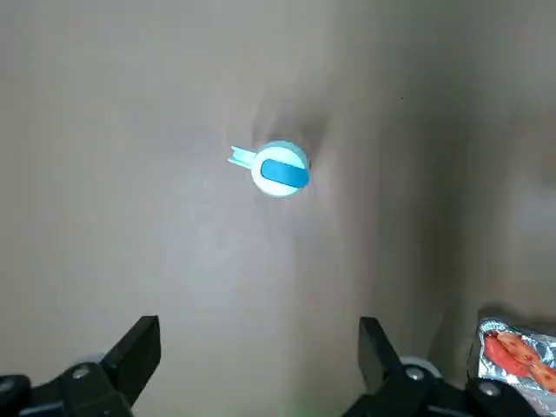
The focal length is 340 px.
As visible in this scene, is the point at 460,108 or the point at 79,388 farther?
the point at 460,108

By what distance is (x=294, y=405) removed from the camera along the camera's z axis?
0.649 meters

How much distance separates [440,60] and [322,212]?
301mm

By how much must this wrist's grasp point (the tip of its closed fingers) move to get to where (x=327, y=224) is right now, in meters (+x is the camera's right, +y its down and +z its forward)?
(0.090, -0.031, 0.422)

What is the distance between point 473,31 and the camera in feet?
1.678

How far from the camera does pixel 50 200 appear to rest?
1.924 ft

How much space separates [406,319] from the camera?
60.7 cm

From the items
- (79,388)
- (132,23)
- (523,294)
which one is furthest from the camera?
(523,294)

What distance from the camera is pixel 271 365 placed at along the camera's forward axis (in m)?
0.634

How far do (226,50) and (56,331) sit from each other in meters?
0.601

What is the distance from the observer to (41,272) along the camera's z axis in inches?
24.17

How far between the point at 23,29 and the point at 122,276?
432 mm

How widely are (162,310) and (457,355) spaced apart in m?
0.550

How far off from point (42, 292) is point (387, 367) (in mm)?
709

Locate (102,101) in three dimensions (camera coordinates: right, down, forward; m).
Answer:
(-0.291, -0.185, 0.551)

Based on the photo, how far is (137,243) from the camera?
597 millimetres

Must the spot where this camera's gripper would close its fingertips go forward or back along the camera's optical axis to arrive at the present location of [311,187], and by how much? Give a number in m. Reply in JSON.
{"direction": "forward", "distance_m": 0.411}

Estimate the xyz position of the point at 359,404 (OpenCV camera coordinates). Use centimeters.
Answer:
(1.8, 4.4, 7.7)

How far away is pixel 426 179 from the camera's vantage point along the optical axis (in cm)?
55.8

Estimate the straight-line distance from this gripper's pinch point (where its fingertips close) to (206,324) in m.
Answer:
0.507

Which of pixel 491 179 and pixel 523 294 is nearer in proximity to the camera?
pixel 491 179

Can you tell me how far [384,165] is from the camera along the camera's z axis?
0.556 metres

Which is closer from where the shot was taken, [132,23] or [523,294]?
[132,23]

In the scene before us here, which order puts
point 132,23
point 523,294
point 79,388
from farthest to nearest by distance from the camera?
point 523,294
point 132,23
point 79,388

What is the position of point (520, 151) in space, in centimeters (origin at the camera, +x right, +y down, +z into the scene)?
(39.3, -10.0, 54.3)

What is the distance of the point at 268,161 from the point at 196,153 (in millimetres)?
238

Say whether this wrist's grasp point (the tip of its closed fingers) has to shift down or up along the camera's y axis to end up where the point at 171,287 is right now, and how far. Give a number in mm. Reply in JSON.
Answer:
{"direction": "down", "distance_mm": 85}
